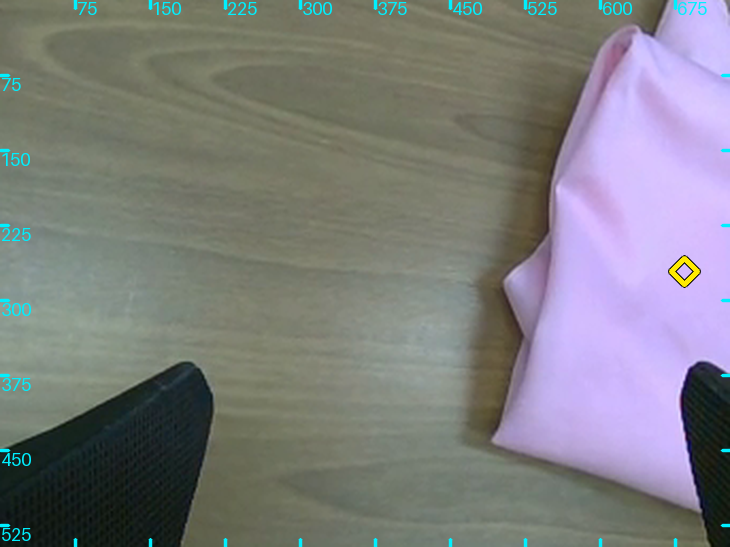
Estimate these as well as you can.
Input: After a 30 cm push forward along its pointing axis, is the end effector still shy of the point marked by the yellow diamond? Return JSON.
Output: {"result": false}
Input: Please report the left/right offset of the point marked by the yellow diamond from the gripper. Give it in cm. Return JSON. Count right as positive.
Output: {"right_cm": 9.2}
